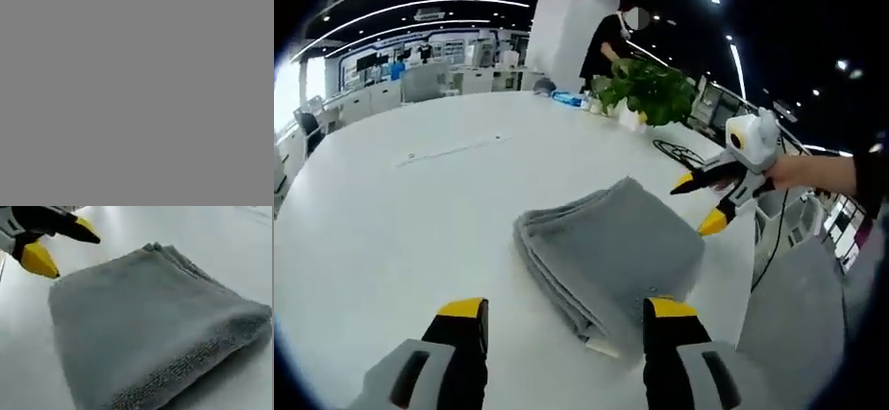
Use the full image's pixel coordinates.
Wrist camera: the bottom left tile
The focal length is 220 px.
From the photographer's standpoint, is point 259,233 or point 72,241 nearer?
point 259,233

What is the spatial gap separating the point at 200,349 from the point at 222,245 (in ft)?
0.780

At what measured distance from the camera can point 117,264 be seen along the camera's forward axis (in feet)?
0.858

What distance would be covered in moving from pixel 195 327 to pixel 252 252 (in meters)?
0.209

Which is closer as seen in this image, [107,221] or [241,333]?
[241,333]

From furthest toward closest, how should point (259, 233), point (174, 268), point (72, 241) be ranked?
point (72, 241)
point (259, 233)
point (174, 268)

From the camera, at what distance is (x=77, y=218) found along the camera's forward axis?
11.65 inches

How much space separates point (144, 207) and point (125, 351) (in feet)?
1.586

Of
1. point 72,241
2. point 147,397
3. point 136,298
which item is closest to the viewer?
point 147,397

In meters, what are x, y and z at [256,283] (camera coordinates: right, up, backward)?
(0.144, 0.033, -0.242)

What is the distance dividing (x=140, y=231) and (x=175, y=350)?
1.099ft

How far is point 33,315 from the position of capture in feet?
1.067

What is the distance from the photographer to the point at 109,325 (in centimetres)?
19.1

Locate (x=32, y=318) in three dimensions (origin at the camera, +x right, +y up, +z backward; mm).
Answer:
(-164, -12, -321)

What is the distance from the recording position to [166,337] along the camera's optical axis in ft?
0.520

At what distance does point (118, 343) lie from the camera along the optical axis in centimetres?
17.2

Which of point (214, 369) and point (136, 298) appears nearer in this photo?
point (214, 369)

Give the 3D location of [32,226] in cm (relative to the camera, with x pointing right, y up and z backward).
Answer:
(-15.3, 11.2, -27.5)

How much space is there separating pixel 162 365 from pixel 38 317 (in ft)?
0.797

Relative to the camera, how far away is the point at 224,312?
0.150m

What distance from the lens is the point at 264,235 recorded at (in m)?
0.324

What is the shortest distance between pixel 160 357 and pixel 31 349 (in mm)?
205

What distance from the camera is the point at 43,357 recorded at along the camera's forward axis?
10.07 inches
